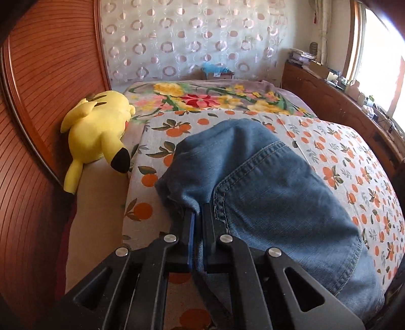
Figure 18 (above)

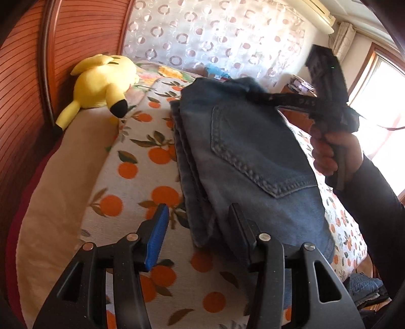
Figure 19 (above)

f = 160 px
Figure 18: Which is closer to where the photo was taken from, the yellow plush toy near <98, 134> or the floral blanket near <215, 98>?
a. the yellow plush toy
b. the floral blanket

a

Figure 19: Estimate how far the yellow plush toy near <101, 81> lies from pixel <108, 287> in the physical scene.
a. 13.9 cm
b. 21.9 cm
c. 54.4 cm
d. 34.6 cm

c

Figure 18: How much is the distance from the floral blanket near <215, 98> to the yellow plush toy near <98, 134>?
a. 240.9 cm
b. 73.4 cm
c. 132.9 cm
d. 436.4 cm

b

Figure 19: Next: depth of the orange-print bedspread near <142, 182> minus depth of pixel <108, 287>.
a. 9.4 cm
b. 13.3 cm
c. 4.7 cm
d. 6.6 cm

d

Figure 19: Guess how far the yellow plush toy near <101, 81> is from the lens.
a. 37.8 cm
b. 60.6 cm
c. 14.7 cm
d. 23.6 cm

a

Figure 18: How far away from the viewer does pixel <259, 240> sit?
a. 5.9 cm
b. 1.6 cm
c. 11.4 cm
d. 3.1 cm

c

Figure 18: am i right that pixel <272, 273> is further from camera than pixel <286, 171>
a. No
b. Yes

a

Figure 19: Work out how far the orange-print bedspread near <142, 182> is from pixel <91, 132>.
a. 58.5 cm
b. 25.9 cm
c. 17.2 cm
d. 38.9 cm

d

